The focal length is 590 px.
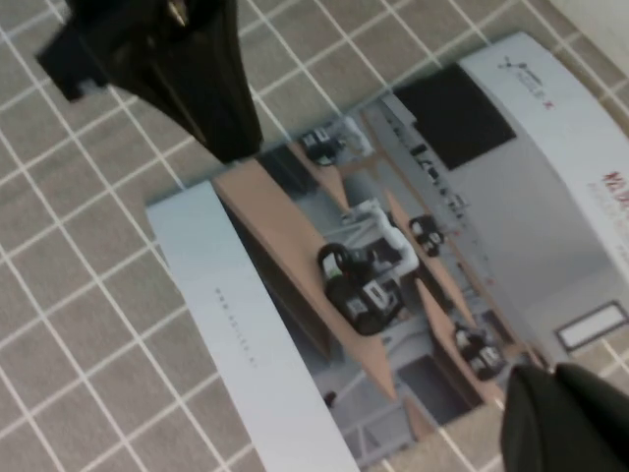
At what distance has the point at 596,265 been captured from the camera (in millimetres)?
403

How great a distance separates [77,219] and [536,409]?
0.35 meters

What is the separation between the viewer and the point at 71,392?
367 millimetres

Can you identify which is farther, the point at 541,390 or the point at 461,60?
the point at 461,60

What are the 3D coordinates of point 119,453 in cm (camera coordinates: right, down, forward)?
(-11.6, 12.3, 36.1)

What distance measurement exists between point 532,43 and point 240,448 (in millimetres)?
350

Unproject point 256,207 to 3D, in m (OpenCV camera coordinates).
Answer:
(-0.037, -0.027, 0.387)

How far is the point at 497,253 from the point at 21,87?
0.34m

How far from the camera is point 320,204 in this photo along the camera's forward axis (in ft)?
1.28

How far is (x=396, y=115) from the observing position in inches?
16.34

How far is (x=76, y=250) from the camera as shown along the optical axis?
0.39 m

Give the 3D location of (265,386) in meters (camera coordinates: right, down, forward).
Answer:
(-0.029, 0.085, 0.368)

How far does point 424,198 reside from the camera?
400mm

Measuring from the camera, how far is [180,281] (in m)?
0.38

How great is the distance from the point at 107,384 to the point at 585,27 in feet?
1.34

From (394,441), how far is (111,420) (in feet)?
0.57

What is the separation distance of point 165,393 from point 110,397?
0.108 feet

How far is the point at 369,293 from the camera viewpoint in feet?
1.25

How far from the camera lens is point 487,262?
397mm

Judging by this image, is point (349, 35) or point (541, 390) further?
point (349, 35)
